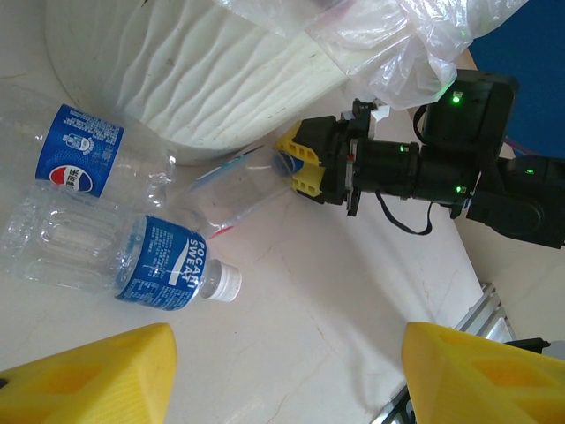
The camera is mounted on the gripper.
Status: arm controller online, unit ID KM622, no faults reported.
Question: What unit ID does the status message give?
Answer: KM622

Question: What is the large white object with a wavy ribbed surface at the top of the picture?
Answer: It looks like a white plastic bin or basket.

Question: Need the camera-distance difference: point column 274, row 369 minus point column 516, row 384. Use a full sentence.
Answer: The range offset of point column 274, row 369 beyond point column 516, row 384 is 26.3 cm.

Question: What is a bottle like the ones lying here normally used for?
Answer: Holding drinks

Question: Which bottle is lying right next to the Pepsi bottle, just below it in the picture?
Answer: The Pocari Sweat bottle is lying next to it.

